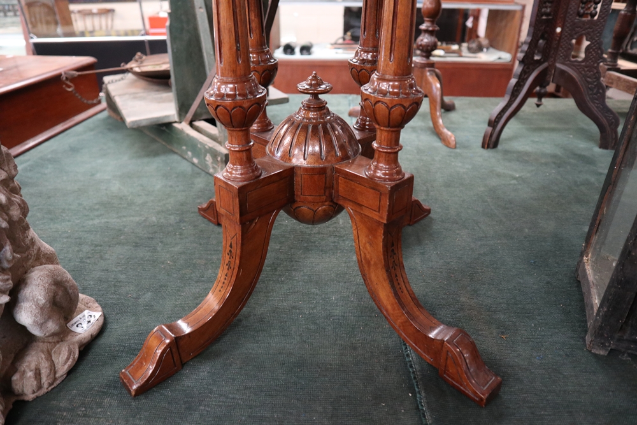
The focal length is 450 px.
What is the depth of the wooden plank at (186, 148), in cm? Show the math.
Edge pixels: (147, 126), (220, 171)
Real size ~ 31.6 cm
Size in pixels = sqrt((220 - 147)**2 + (171 - 126)**2) = 86 px
Distance = focal length * real size / size in pixels = 450 * 31.6 / 86 = 165.3 cm
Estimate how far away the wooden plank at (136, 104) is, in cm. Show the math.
Edge pixels: (105, 100), (174, 100)
Real size ~ 28.0 cm
Size in pixels = 174 - 105 = 69 px
Distance = focal length * real size / size in pixels = 450 * 28.0 / 69 = 182.6 cm
